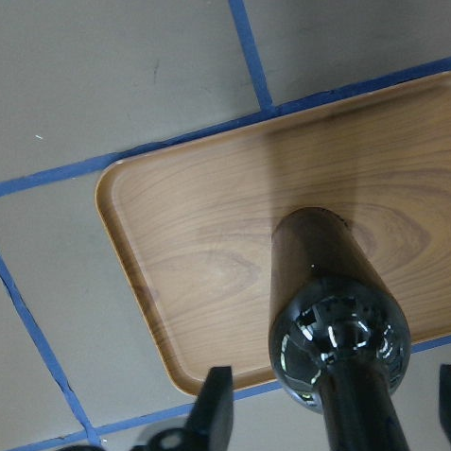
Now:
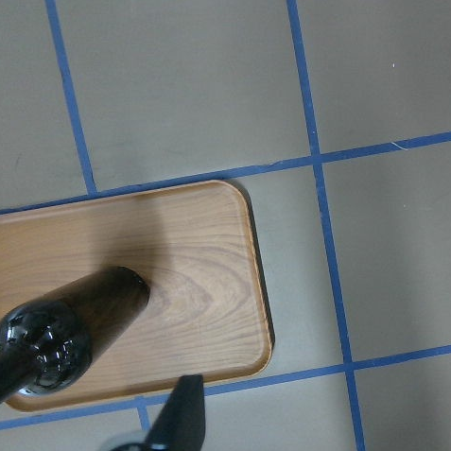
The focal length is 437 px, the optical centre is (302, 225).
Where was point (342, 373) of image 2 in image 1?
out of view
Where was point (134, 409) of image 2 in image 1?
hidden
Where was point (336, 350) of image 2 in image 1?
out of view
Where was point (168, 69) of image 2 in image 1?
out of view
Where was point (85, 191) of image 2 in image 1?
[257, 107]
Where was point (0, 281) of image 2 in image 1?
[153, 244]
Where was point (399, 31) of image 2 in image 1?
out of view
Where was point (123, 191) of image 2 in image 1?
[311, 102]
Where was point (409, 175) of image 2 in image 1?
out of view
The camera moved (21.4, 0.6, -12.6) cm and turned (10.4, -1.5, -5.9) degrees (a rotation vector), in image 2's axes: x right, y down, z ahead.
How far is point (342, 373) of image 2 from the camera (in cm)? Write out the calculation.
In image 1: out of view, so can't triangulate
Depth ≈ 50.6 cm
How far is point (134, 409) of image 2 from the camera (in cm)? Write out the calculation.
In image 1: hidden, so can't triangulate
Depth ≈ 50.3 cm
